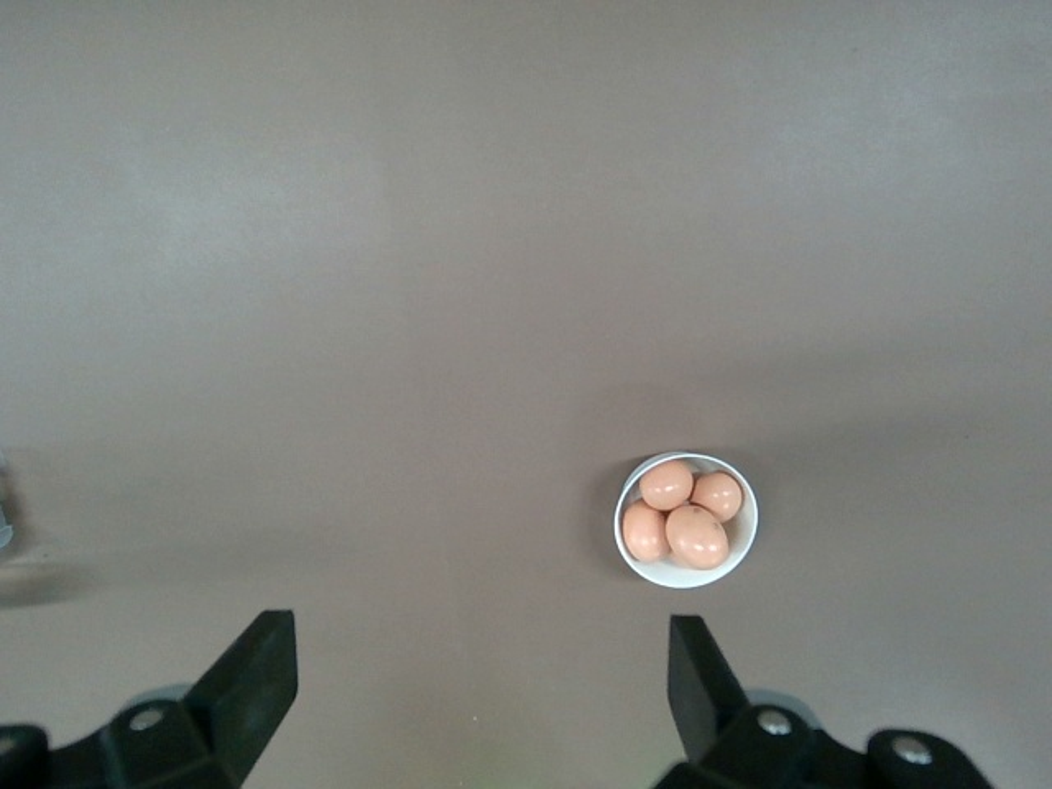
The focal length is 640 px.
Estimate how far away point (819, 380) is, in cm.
54.3
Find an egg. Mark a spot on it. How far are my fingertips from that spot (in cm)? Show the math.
Where the fingertips would meet: pixel (488, 628), depth ~ 16.4 cm
Egg: pixel (696, 535), depth ~ 49.8 cm
Ahead = object depth - fingertip depth = 49.8 - 16.4 = 33.4 cm
Right of the fingertips ~ 14.1 cm
Down from the fingertips ~ 4.8 cm
Straight-line distance = sqrt(ahead**2 + right**2 + down**2) = sqrt(33.4**2 + 14.1**2 + 4.8**2) = 36.6 cm
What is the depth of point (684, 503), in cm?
52.8
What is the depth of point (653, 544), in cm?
51.9
